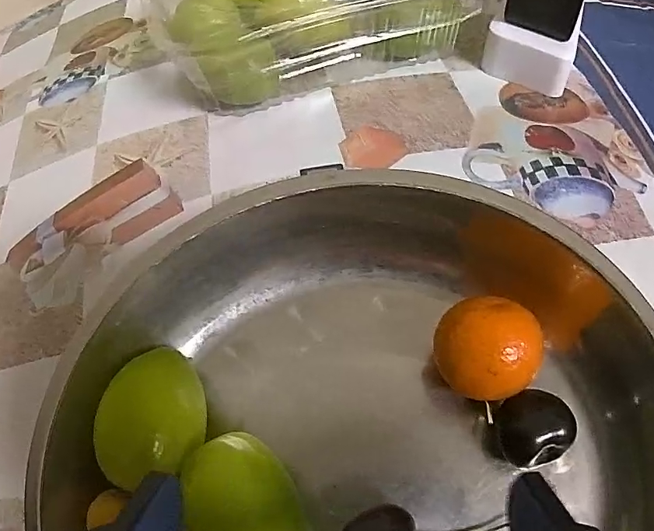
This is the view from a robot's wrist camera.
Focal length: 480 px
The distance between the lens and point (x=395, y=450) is 0.156 m.
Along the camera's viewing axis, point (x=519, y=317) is 0.143 m out.
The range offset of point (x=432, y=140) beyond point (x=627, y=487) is 0.089 m.
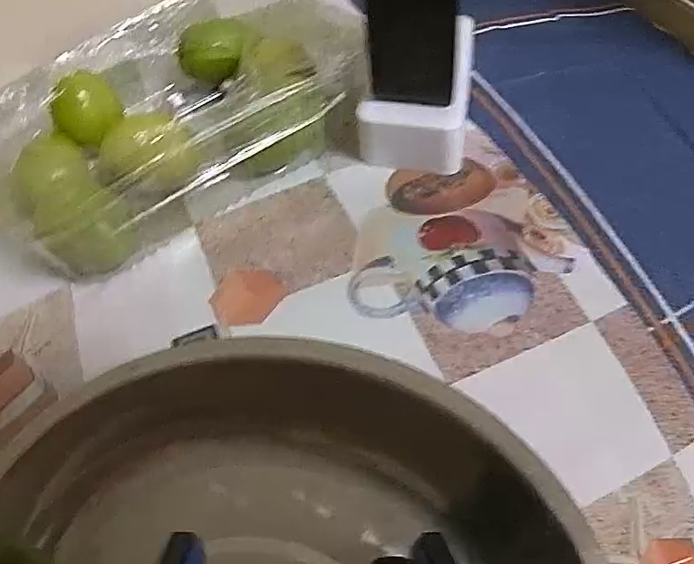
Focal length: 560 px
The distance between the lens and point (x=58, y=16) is 0.369 m.
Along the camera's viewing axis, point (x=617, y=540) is 0.159 m out.
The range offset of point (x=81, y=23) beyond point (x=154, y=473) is 0.202 m.
